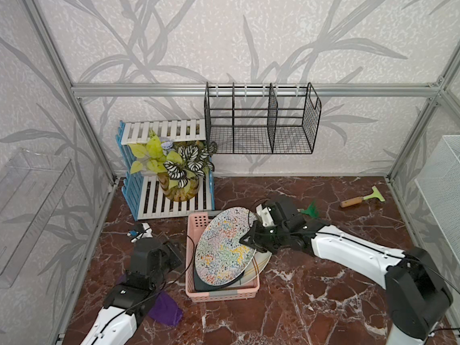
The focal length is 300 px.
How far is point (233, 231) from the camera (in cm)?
91.5
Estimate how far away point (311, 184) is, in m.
1.208
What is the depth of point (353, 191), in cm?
118.7
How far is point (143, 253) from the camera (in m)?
0.596
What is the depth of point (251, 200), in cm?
116.2
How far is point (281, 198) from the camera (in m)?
0.718
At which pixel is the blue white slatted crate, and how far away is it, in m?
(143, 198), 1.138 m
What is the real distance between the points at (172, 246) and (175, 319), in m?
0.253
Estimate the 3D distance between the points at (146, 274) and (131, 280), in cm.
3.8
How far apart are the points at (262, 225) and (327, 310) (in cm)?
33.5
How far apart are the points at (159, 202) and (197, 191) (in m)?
0.148
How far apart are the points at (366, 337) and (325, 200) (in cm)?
50.1
